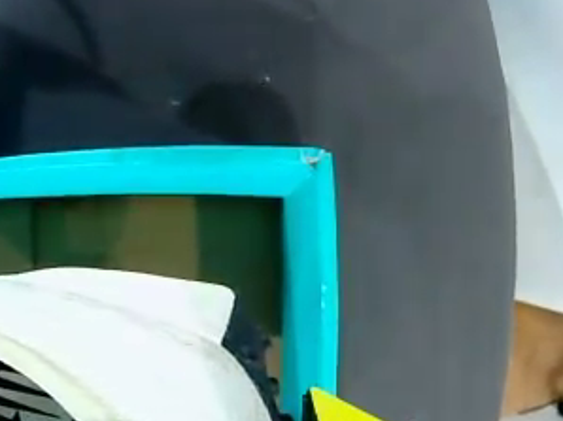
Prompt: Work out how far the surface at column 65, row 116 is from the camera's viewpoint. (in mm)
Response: 305

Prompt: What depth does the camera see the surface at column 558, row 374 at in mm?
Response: 1202

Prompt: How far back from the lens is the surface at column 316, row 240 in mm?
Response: 196

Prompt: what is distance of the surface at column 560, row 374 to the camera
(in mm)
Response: 1204

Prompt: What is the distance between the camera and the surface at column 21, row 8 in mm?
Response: 301

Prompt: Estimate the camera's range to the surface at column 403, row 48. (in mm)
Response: 347

